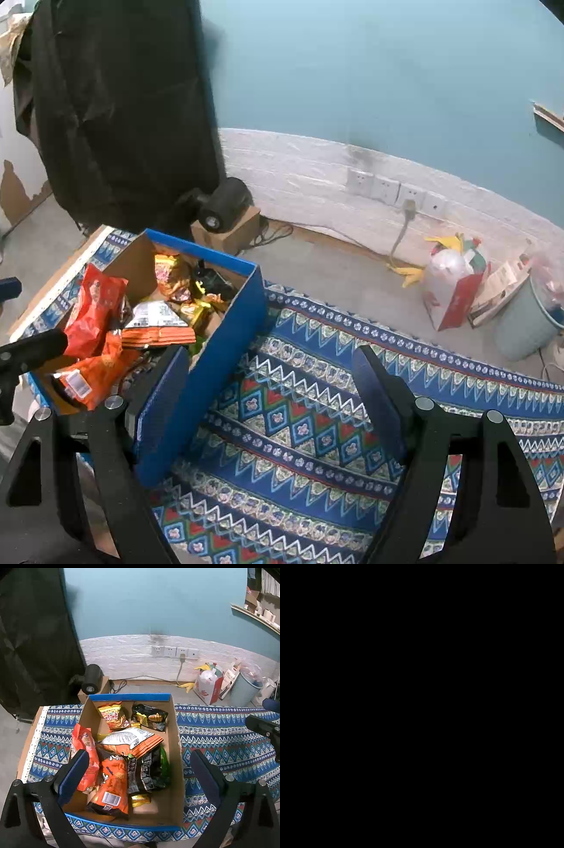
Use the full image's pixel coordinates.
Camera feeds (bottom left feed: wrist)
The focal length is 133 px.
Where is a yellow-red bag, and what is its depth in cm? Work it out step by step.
Position in the image: (114, 717)
Endpoints: (105, 720), (124, 713)
Size in pixels = √((124 - 105)² + (720 - 713)²) = 20 px
Actual size ≈ 5.6 cm
Depth = focal length · actual size / size in pixels = 133 · 5.6 / 20 = 37.2 cm
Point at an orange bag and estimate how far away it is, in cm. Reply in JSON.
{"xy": [114, 785], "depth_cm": 21.7}
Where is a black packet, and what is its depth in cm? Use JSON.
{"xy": [148, 772], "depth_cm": 23.6}
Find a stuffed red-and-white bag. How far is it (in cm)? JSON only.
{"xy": [208, 688], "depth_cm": 76.8}
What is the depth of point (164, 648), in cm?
81.0
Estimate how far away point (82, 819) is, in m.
0.159
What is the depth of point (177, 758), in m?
0.253
